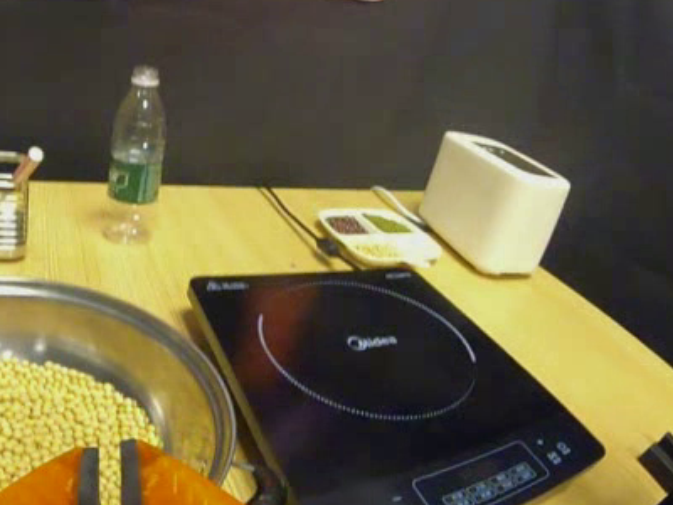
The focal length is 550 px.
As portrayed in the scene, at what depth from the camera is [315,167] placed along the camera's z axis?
100.1 centimetres

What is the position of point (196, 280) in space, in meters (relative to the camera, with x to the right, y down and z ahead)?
(-0.128, 0.029, 0.483)

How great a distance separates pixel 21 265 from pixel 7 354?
200 millimetres

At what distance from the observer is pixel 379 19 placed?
0.884 m

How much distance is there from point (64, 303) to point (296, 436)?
0.651 ft

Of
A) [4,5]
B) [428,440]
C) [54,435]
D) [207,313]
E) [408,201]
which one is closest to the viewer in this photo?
[54,435]

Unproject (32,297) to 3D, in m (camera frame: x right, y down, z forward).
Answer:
(-0.213, 0.041, 0.340)

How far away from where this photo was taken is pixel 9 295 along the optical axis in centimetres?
33.1

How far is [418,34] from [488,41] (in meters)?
0.186

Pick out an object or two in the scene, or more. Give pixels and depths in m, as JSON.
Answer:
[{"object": "induction cooktop", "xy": [387, 388], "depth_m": 0.425}, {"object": "pot", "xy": [4, 408], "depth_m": 0.301}]

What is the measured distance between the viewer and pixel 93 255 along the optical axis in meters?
0.559

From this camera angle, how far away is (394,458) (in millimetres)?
358

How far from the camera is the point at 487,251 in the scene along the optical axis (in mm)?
744

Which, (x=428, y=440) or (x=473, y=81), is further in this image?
(x=473, y=81)

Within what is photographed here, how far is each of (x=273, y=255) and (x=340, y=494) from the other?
40.8cm

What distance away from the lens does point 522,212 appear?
2.337 ft

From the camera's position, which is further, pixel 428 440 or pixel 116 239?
pixel 116 239

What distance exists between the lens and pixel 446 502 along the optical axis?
33.2cm
